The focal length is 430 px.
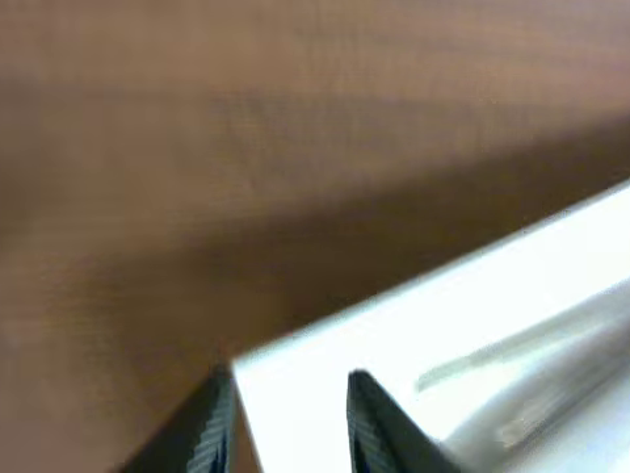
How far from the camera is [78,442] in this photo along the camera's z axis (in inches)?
5.70

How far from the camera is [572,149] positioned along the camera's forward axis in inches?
12.43

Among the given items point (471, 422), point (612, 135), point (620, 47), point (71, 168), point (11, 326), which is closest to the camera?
point (11, 326)

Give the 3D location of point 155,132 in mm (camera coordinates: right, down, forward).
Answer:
(-70, -46, 183)

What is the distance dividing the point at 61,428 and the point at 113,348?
31 mm

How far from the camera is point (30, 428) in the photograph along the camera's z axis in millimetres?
140

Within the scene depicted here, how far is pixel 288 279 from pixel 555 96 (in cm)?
26.0

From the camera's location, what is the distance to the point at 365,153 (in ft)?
0.76

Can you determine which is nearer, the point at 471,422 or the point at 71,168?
the point at 71,168

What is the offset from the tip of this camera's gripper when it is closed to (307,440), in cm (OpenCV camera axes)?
(0.2, 5.3, 8.7)

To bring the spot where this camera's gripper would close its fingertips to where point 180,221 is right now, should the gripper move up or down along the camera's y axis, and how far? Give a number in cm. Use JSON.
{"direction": "up", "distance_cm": 4.0}

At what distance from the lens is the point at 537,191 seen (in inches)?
11.29

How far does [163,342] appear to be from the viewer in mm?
165

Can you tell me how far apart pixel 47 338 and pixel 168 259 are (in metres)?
0.05

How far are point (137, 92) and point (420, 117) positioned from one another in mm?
159

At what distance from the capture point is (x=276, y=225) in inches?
7.81

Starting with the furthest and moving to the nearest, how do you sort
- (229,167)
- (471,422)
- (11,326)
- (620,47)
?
(620,47)
(471,422)
(229,167)
(11,326)

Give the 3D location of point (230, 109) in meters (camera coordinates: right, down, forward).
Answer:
(-0.041, -0.060, 0.202)

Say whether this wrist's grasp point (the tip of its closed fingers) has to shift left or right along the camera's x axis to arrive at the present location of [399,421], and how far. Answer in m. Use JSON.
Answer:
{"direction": "right", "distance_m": 0.019}

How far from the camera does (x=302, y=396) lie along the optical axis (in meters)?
0.18

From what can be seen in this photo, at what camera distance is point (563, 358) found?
0.26 metres

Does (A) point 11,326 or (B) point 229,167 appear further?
(B) point 229,167

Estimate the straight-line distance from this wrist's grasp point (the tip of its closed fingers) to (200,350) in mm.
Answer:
87

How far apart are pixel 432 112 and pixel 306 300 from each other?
14.4 centimetres

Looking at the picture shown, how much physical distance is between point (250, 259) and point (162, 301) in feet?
0.14

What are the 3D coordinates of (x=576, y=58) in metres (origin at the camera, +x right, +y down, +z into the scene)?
(0.209, -0.142, 0.348)

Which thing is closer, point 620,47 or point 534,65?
point 534,65
